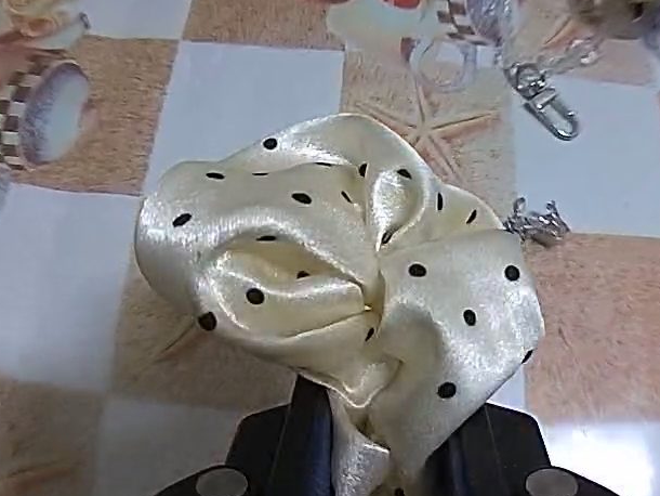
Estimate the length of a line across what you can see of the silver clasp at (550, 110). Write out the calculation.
Actual size ≈ 3.6 cm
Opposite edges: (516, 64), (571, 139)
Size in pixels = √((571 - 516)² + (139 - 64)²) = 93 px
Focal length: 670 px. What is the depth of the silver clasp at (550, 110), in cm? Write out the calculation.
Distance from the camera = focal length · actual size / size in pixels = 670 · 3.6 / 93 = 25.9 cm
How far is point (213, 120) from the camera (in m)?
0.23
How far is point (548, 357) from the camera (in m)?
0.20
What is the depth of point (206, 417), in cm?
18.4
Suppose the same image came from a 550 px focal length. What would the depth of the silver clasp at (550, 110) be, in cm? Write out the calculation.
Distance from the camera = focal length · actual size / size in pixels = 550 · 3.6 / 93 = 21.3 cm
